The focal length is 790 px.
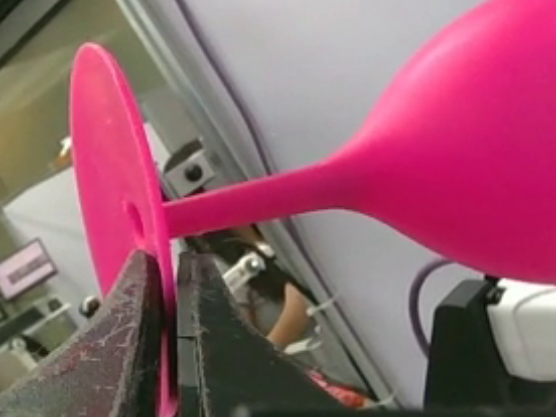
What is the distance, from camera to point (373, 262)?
94.2cm

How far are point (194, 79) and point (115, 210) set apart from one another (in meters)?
0.80

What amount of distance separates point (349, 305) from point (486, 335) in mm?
525

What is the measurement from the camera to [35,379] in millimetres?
85

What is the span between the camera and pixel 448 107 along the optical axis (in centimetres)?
16.4

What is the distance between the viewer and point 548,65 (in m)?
0.16

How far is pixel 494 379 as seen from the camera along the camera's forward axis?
473mm

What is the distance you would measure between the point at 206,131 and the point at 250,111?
60 millimetres

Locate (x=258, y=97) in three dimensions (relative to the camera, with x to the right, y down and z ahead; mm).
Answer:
(-24, -133, 942)

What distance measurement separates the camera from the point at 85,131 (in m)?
0.17

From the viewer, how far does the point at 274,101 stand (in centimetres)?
93.1

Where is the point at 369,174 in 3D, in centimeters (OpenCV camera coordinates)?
(1.9, -0.7, 16.6)

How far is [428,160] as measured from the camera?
0.537 ft

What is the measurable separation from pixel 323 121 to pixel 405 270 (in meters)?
0.19

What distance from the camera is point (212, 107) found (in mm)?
959

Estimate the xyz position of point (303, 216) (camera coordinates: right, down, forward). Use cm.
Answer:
(2.9, 0.9, 97.3)
